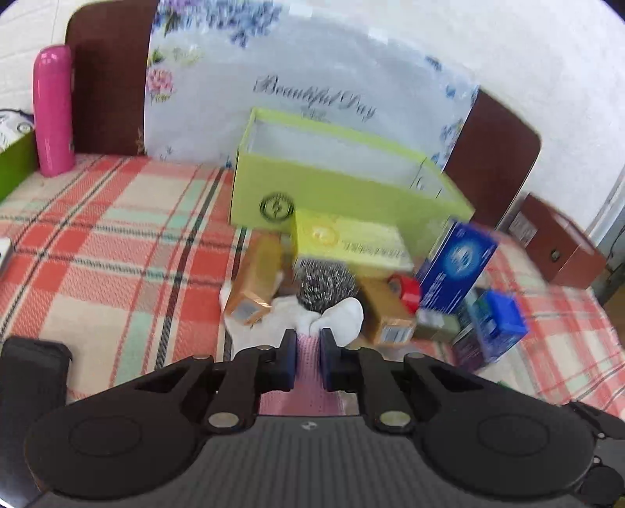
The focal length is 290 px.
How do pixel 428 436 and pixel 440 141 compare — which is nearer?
pixel 428 436

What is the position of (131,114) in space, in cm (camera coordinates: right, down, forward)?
(-25.9, -22.0, 32.6)

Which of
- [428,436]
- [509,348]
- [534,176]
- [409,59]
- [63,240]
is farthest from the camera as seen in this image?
[534,176]

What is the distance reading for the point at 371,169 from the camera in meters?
0.429

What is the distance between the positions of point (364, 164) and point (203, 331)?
33.8 centimetres

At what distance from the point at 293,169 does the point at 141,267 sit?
16.8 cm

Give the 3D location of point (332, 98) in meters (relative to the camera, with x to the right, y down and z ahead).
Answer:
(0.034, -0.229, 0.354)

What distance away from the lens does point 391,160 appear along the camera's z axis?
1.380 feet

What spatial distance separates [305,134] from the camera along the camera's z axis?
385mm

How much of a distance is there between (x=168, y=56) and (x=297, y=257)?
1.058 feet

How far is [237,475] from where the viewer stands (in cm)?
4.2

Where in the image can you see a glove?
(308, 352)

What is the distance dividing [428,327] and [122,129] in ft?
1.590

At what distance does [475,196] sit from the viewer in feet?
1.594

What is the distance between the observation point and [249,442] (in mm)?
52

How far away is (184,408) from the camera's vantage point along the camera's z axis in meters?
0.066

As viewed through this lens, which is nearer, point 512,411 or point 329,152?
point 512,411

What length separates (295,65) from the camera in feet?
1.043
